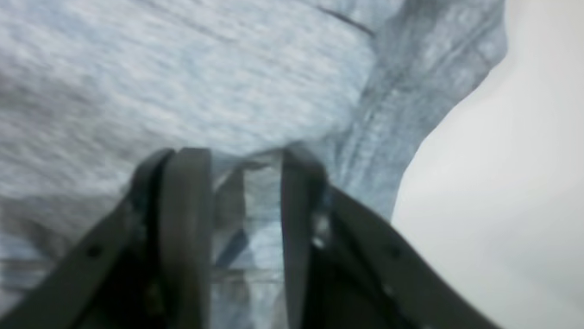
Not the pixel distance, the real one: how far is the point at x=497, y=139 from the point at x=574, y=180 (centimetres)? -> About 4.5 centimetres
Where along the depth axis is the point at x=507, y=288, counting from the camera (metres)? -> About 0.212 metres
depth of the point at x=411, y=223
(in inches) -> About 7.6 inches
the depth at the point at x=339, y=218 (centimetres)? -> About 8.7 centimetres
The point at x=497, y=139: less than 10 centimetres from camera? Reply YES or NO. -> NO
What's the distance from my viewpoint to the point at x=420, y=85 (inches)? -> About 6.0 inches
